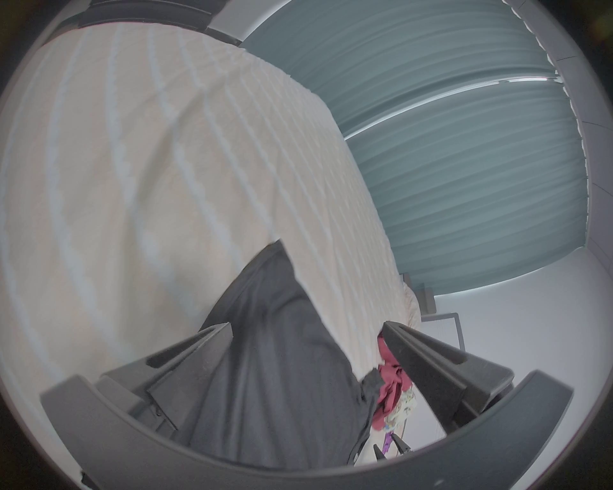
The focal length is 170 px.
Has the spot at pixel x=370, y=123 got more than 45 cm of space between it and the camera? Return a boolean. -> True
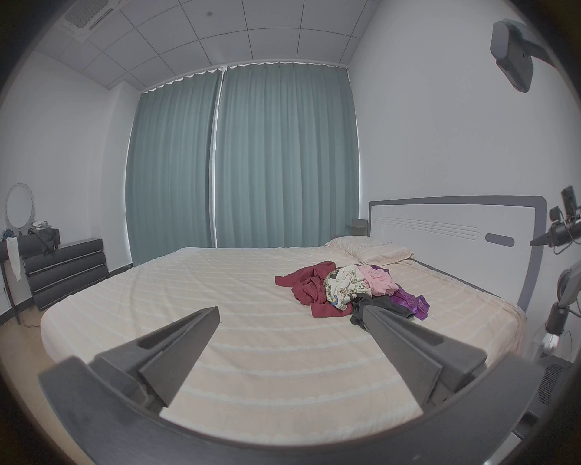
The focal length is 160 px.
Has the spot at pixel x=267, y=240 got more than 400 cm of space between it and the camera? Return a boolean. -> False
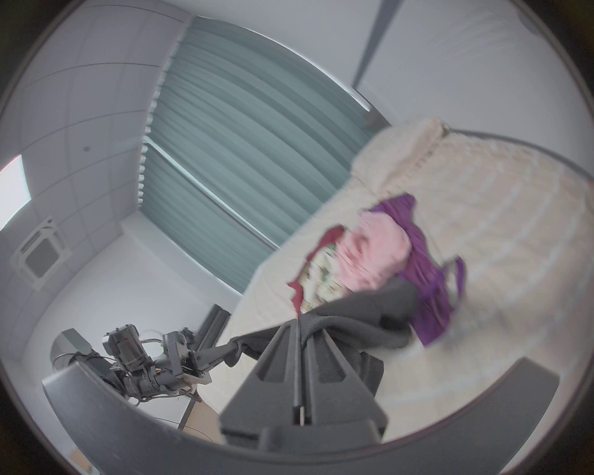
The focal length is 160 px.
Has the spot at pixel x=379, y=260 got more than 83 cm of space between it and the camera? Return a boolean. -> False
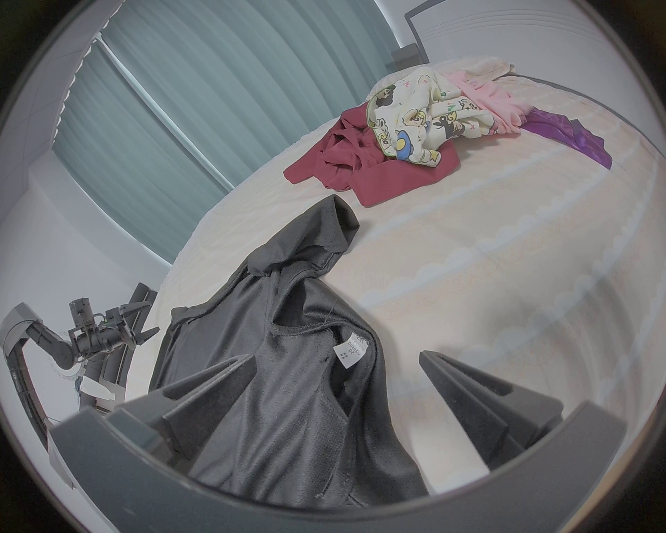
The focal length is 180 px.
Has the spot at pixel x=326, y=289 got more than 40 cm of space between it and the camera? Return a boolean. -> False
